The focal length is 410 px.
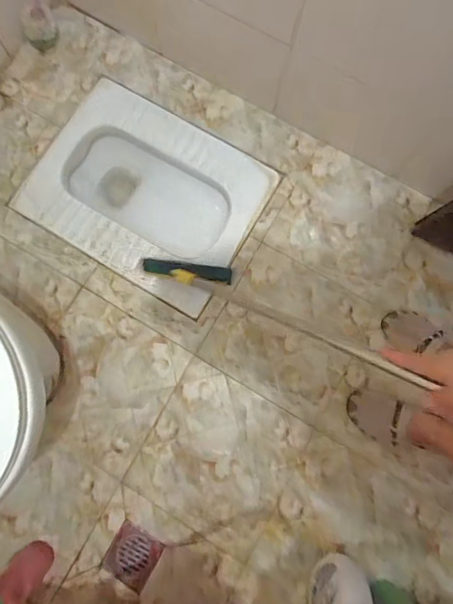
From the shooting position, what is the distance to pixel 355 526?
35.41 inches

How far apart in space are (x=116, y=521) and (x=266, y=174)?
0.830 meters

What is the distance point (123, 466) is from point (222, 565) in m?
0.284

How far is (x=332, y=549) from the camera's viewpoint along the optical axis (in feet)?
2.888

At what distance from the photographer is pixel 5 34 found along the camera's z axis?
93.9 cm

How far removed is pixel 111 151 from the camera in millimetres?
1127

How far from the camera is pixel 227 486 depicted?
909 millimetres

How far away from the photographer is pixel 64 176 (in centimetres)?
96.9

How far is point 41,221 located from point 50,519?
64.9 centimetres

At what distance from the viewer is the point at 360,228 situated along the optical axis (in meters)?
0.974

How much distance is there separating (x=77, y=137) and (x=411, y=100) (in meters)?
0.751

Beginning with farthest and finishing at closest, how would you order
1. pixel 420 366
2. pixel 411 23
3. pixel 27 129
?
pixel 27 129 → pixel 411 23 → pixel 420 366

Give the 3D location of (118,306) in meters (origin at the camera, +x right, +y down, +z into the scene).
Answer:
(-0.245, 0.008, 0.929)

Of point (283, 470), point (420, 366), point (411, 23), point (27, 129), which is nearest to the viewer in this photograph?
point (420, 366)

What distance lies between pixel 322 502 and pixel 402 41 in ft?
2.948

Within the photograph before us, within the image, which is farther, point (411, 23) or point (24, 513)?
point (24, 513)

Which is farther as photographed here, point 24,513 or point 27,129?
point 27,129

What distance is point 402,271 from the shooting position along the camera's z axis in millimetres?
955

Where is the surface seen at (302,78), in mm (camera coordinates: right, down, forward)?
(162, -479, 838)

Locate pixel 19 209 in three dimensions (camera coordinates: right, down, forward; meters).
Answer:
(-0.493, -0.221, 0.945)

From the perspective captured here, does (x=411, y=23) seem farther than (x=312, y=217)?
No

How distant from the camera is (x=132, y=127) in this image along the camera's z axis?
97.9 cm

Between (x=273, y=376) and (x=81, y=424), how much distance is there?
1.414 feet
